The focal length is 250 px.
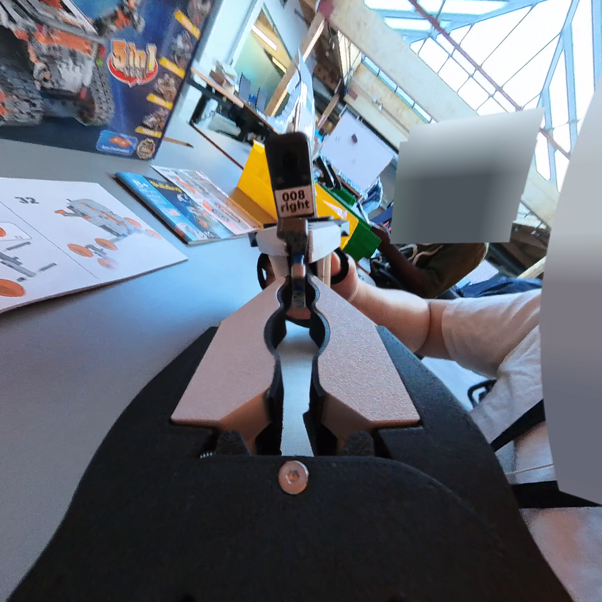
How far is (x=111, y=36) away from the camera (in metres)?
0.244

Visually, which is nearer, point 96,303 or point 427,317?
point 96,303

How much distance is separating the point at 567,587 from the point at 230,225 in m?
0.484

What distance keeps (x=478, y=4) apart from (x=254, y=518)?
7931 millimetres

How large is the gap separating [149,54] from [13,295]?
0.306 meters

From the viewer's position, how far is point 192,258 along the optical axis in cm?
28.6

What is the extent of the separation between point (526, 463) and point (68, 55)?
548mm

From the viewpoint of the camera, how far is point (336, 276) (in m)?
0.226

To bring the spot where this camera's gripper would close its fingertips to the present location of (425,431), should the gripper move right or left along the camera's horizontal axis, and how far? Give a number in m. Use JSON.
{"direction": "right", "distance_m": 0.031}

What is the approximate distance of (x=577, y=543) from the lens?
17.3cm

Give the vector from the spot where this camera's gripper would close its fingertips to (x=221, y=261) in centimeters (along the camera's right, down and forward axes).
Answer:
(-10.1, -3.7, 17.0)

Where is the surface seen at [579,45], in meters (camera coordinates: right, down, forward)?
(4.908, -4.510, 4.455)

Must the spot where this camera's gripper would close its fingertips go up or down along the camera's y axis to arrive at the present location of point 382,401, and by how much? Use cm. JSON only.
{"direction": "down", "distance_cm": 4.2}

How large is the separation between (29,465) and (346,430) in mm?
141

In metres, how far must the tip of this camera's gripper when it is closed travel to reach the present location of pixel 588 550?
0.263

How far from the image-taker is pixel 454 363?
9.612ft

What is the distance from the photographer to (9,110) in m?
0.222

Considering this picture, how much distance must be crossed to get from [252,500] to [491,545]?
0.134ft

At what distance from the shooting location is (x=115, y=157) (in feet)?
1.107

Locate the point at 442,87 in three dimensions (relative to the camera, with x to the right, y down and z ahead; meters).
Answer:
(2.769, -4.158, 4.929)

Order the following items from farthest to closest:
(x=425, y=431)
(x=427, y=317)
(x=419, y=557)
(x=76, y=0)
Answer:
(x=427, y=317), (x=76, y=0), (x=425, y=431), (x=419, y=557)

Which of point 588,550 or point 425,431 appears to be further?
point 588,550

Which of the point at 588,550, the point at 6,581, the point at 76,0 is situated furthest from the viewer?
the point at 76,0

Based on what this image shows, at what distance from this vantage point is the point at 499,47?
16.021 ft

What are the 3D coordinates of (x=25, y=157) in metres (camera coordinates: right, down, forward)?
(-0.257, -0.134, 0.235)

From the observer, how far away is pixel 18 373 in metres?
0.128

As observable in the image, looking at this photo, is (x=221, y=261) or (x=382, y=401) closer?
(x=382, y=401)
